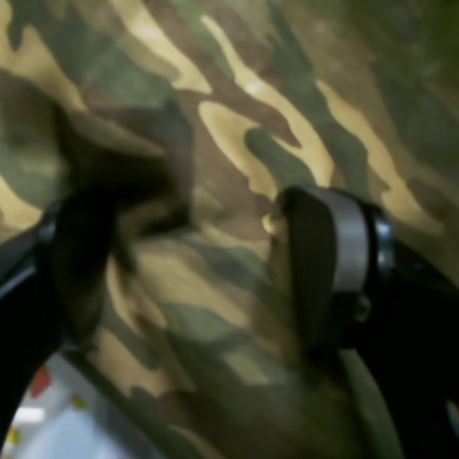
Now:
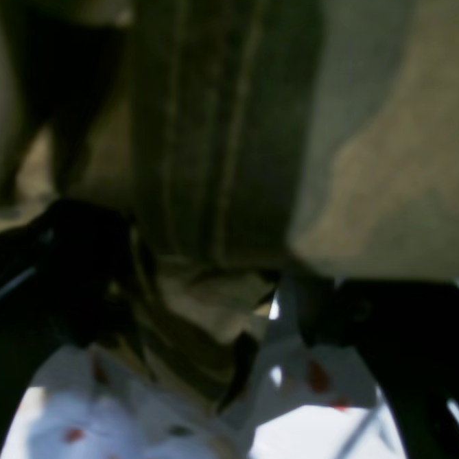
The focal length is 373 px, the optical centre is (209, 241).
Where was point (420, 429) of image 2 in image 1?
on the gripper
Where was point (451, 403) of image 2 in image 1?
on the gripper
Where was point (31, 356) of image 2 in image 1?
on the gripper
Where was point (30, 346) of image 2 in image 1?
on the gripper
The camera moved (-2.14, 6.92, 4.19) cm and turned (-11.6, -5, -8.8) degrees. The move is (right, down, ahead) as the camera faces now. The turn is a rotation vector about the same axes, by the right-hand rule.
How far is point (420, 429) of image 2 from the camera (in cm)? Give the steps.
Same point in image 1: it moves with the camera, so can't triangulate
Depth ~ 7.0 cm
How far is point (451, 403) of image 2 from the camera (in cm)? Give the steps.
Same point in image 1: it moves with the camera, so can't triangulate
Depth ~ 6.3 cm
